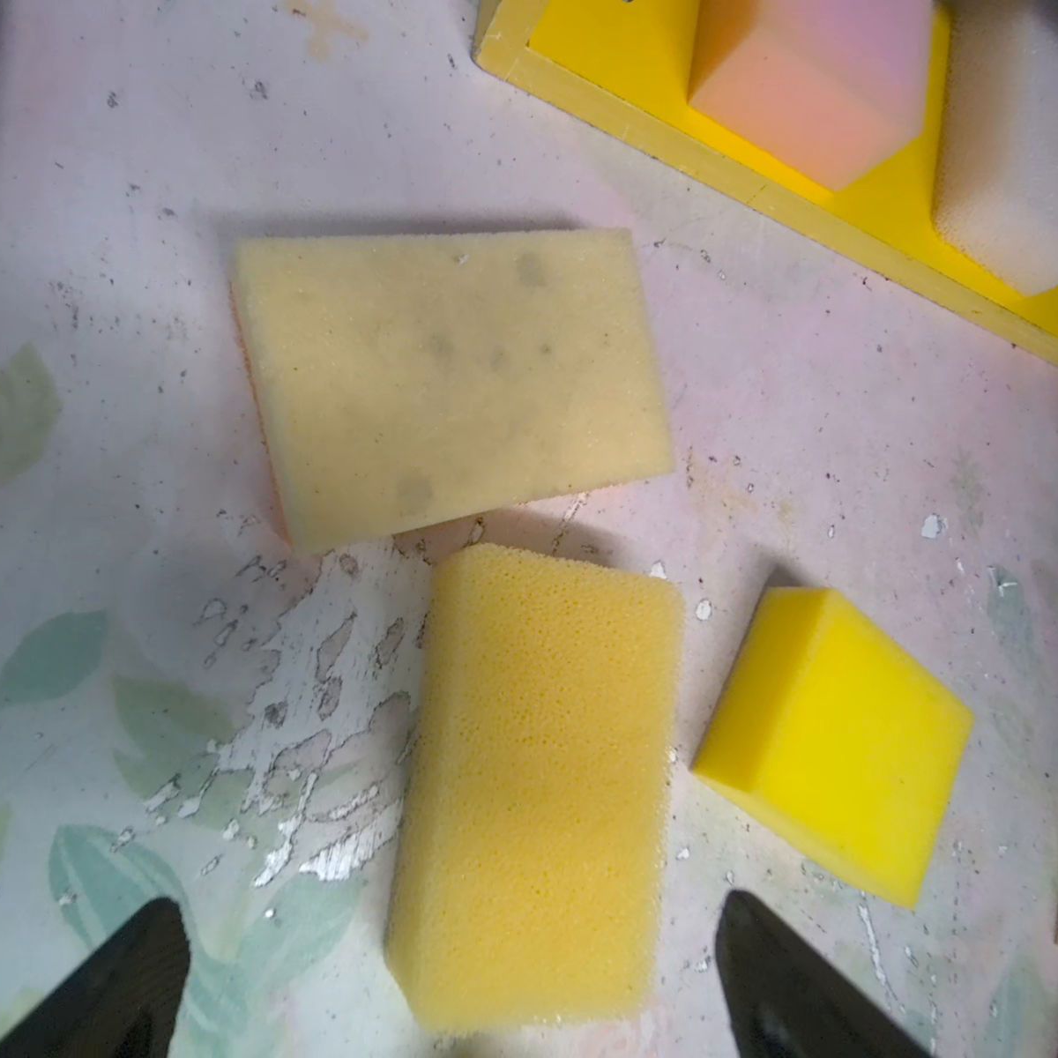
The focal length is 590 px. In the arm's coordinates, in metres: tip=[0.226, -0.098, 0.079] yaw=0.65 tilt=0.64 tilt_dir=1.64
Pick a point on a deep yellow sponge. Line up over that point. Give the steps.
Deep yellow sponge: pixel (538, 788)
Spot straight below the gripper: (337, 794)
Offset right in the picture: about 0.045 m
Offset up in the picture: about 0.003 m
Picture right, in the arm's axes = (cos(yaw), sin(yaw)) = (cos(0.65), sin(0.65)) = (0.796, 0.605)
Picture up, in the arm's axes = (-sin(yaw), cos(yaw)) = (-0.605, 0.796)
Move = offset right * picture right + offset up * picture up = 0.045 * (0.796, 0.605) + 0.003 * (-0.605, 0.796) = (0.034, 0.030) m
Target = tip + move = (0.226, -0.098) + (0.034, 0.030) = (0.260, -0.068) m
Length of the move = sqrt(0.034^2 + 0.030^2) = 0.045 m
Already lined up (within 0.02 m)? 0.045 >= 0.02, so no
